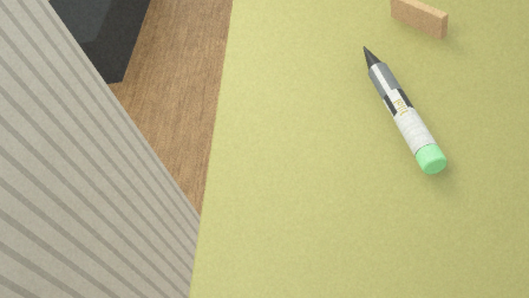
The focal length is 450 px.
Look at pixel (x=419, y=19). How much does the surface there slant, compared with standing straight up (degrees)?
0
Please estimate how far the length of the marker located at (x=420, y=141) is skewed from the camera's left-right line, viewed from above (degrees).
78
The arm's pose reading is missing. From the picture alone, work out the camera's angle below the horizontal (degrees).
50
